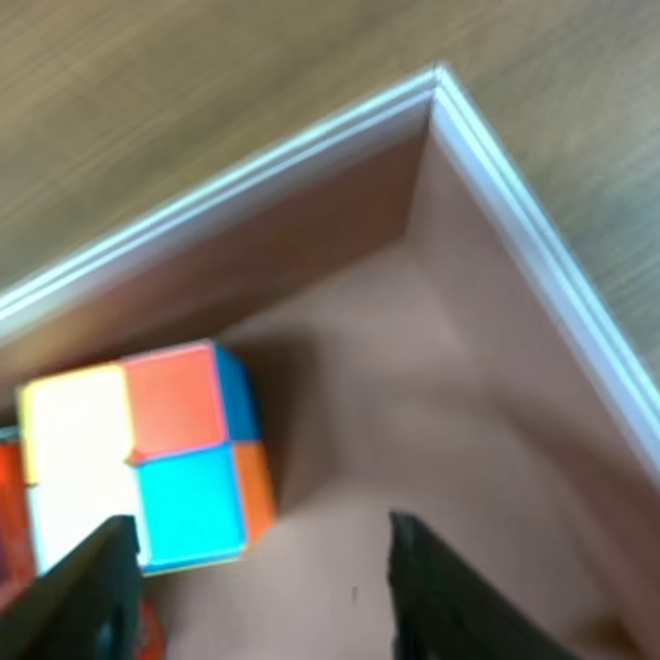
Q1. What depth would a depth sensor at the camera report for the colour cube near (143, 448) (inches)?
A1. 6.0 inches

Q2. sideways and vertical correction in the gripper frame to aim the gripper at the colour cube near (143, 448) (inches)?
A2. 1.2 inches to the left, 0.8 inches down

